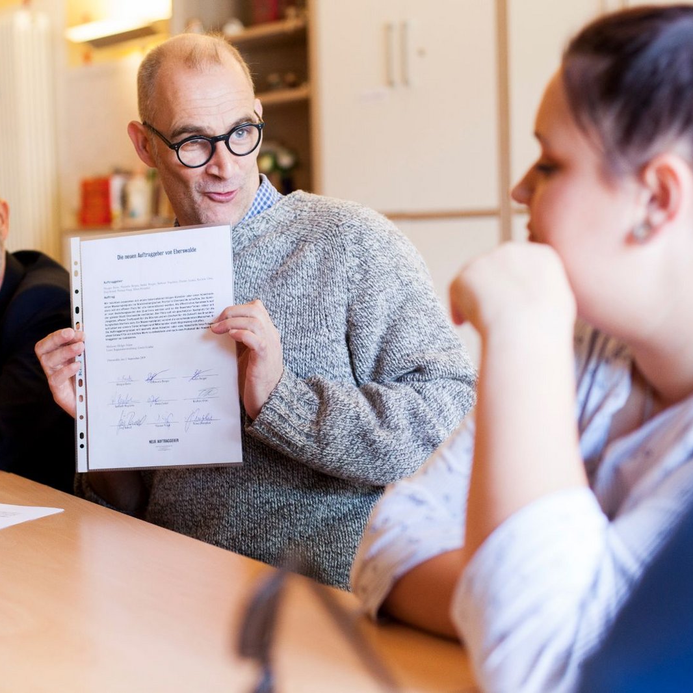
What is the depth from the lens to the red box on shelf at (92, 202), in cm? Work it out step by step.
Edges: (93, 177), (95, 228)
True span parallel to the image plane ≈ 29.9 cm
Span in pixels = √((95 - 93)² + (228 - 177)²) = 51 px
Focal length ≈ 980 px
Depth = focal length · true span / span in pixels = 980 · 29.9 / 51 = 574.5 cm
